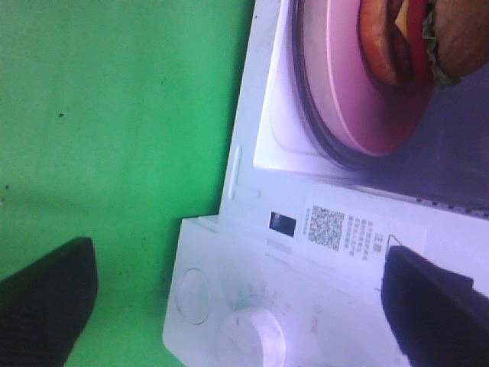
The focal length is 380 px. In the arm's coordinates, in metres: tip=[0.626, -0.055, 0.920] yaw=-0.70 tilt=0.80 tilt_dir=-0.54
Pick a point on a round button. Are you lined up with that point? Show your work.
Round button: pixel (194, 293)
Where the gripper would land, going straight down: (51, 176)
Error right in the picture ≈ 0.070 m
Error up in the picture ≈ -0.090 m
Picture right, in the arm's axes = (cos(yaw), sin(yaw)) = (cos(-0.70), sin(-0.70)) = (0.765, -0.644)
Picture up, in the arm's axes = (-sin(yaw), cos(yaw)) = (0.644, 0.765)
Move = error right × picture right + error up × picture up = 0.070 × (0.765, -0.644) + (-0.090) × (0.644, 0.765) = (-0.004, -0.114) m
New position = tip + move = (0.626, -0.055) + (-0.004, -0.114) = (0.622, -0.169) m
Distance to move = √((-0.004)² + (-0.114)²) = 0.114 m
Lined up (within 0.02 m)? 0.114 ≥ 0.02, so no
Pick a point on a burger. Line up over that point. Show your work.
Burger: pixel (426, 41)
Where the gripper would land, going straight down: (51, 176)
Error right in the picture ≈ 0.237 m
Error up in the picture ≈ 0.083 m
Picture right, in the arm's axes = (cos(yaw), sin(yaw)) = (cos(-0.70), sin(-0.70)) = (0.765, -0.644)
Picture up, in the arm's axes = (-sin(yaw), cos(yaw)) = (0.644, 0.765)
Move = error right × picture right + error up × picture up = 0.237 × (0.765, -0.644) + 0.083 × (0.644, 0.765) = (0.235, -0.089) m
New position = tip + move = (0.626, -0.055) + (0.235, -0.089) = (0.861, -0.144) m
Distance to move = √(0.235² + (-0.089)²) = 0.251 m
Lined up already (within 0.02 m)? 0.251 ≥ 0.02, so no
